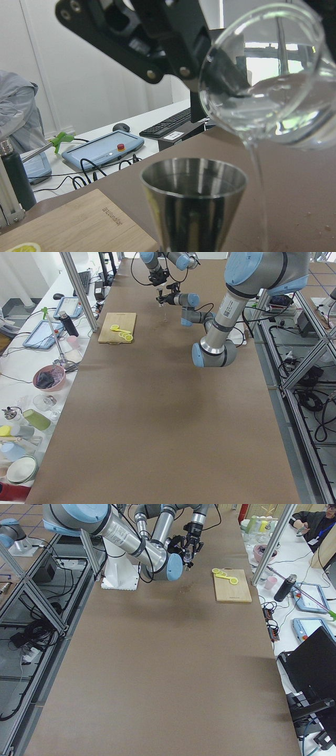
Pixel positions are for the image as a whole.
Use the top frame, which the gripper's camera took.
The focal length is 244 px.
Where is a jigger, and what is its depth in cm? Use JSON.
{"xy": [193, 202], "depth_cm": 8.8}
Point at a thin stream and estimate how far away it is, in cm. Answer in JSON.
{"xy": [256, 178], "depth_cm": 58.6}
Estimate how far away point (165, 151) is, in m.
0.773
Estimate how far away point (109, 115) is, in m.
2.790
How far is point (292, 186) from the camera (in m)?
0.542
